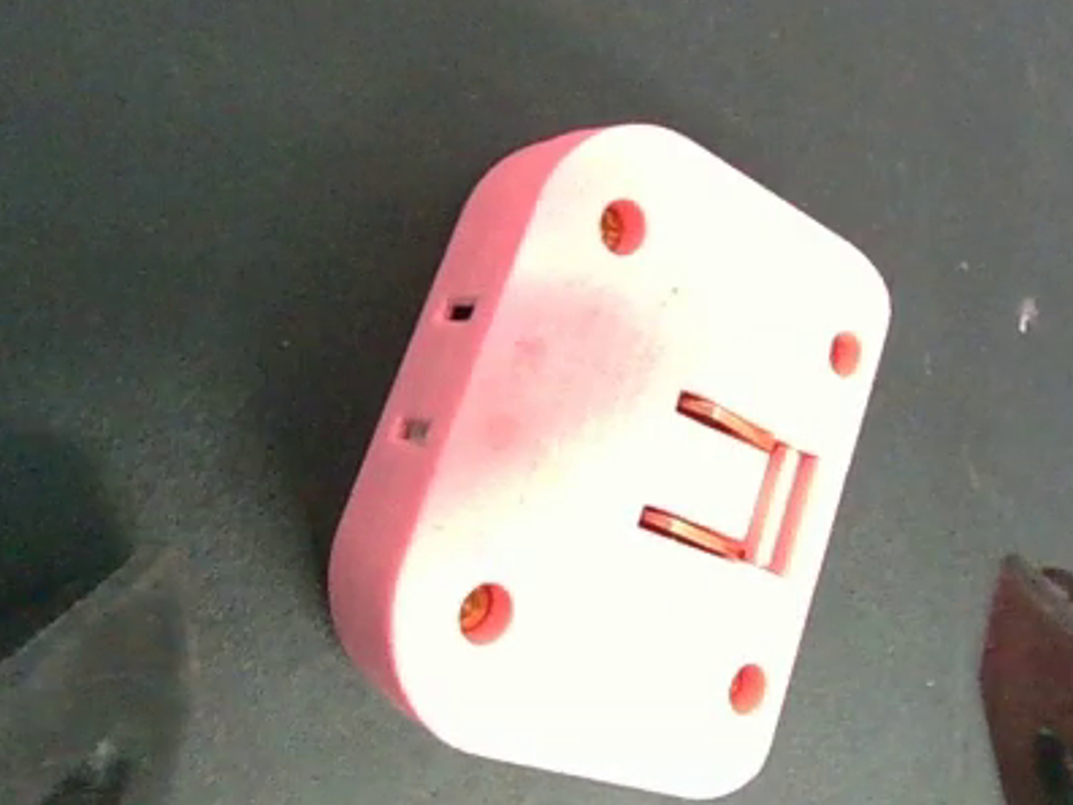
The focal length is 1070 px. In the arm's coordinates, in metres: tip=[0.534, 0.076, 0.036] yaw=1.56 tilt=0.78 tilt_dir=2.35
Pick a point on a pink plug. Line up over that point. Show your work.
Pink plug: pixel (589, 521)
Going straight down, the gripper lands at: (540, 600)
Gap right in the picture: about 0.005 m
Gap up in the picture: about 0.007 m
Picture right, in the arm's axes = (cos(yaw), sin(yaw)) = (cos(1.56), sin(1.56)) = (0.011, 1.000)
Picture up, in the arm's axes = (-sin(yaw), cos(yaw)) = (-1.000, 0.011)
Move = gap right * picture right + gap up * picture up = 0.005 * (0.011, 1.000) + 0.007 * (-1.000, 0.011) = (-0.007, 0.005) m
New position = tip + move = (0.534, 0.076) + (-0.007, 0.005) = (0.527, 0.081) m
Distance to move = sqrt((-0.007)^2 + 0.005^2) = 0.009 m
Lined up before the move (within 0.02 m)? 0.009 < 0.02, so yes
